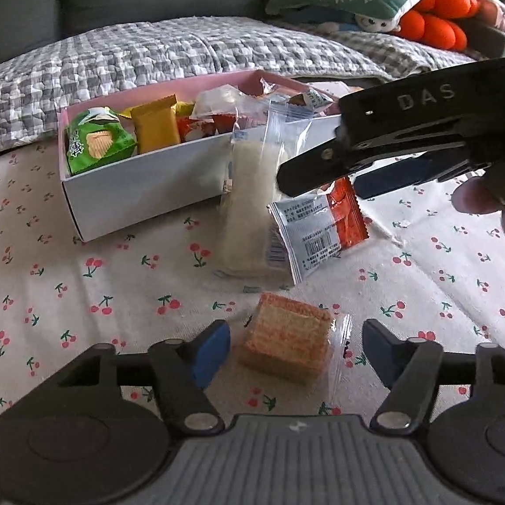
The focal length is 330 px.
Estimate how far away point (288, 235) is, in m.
0.19
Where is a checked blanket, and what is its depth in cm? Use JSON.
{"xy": [194, 52], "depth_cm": 36.6}
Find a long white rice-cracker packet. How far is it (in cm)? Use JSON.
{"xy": [251, 210], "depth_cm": 18.7}
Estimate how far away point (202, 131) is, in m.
0.25
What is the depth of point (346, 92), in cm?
45.2
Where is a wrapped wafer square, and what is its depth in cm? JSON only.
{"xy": [283, 338], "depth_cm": 14.1}
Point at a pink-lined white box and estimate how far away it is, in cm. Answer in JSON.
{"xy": [132, 188], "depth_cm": 18.1}
